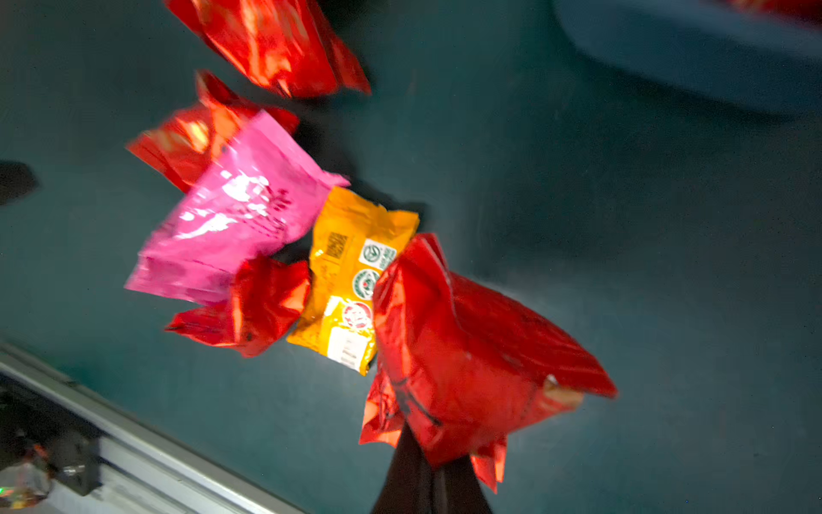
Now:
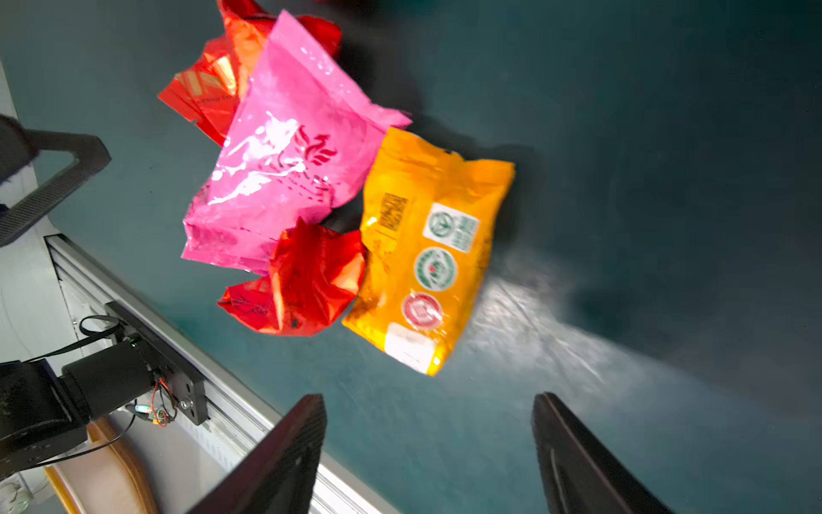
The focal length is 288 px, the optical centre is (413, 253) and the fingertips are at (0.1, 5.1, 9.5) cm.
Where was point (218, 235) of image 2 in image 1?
[170, 267]
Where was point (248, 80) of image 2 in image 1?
[224, 147]
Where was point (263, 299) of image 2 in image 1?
[213, 321]
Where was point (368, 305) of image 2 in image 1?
[311, 321]
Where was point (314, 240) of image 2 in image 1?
[267, 269]
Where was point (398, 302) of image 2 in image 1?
[340, 310]
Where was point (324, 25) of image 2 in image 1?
[284, 116]
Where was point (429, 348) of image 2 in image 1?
[363, 343]
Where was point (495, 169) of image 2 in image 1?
[407, 217]
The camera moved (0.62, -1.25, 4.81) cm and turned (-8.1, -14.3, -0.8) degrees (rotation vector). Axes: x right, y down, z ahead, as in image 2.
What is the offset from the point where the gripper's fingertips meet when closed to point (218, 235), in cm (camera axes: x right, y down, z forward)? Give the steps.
In image 1: (170, 267)
Lens distortion: small
Corrected for the turn = (170, 267) rotated by (8.1, 14.3, 0.8) degrees = (273, 225)
Disparity in x = 273 - 218 = 55 px
Pixels from centre = 273 - 413 = -140 px
Depth = (focal length × move right - pixels from centre × move ahead) / disparity = (288 × 0.62 - (-140) × 4.81) / 55 = (178.56 - (-673.4)) / 55 = 851.96 / 55 = 15.5 cm
Right of the camera = (x - centre x) × depth / focal length = (218 - 413) × 15.5 / 288 = -10.5 cm
Down from the camera = (y - centre y) × depth / focal length = (235 - 253) × 15.5 / 288 = -1.0 cm
From the fingertips = (right, down, depth) - fingertips = (-10.5, -1.0, 15.5) - (0.1, 5.1, 9.5) = (-10.6, -6.1, 6.0) cm
Would closing now pinch that exact spot? no
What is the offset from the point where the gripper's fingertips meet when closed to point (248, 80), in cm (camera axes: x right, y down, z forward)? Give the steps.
In image 1: (224, 147)
Lens distortion: small
Corrected for the turn = (224, 147) rotated by (8.1, 14.3, 0.8) degrees = (308, 112)
Disparity in x = 308 - 248 = 60 px
Pixels from centre = 308 - 413 = -105 px
Depth = (focal length × move right - pixels from centre × move ahead) / disparity = (288 × 0.62 - (-105) × 4.81) / 60 = (178.56 - (-505.05)) / 60 = 683.61 / 60 = 11.4 cm
Right of the camera ≈ -6.5 cm
Down from the camera ≈ -6.4 cm
From the fingertips = (right, down, depth) - fingertips = (-6.5, -6.4, 11.4) - (0.1, 5.1, 9.5) = (-6.6, -11.5, 1.9) cm
Would closing now pinch that exact spot? no
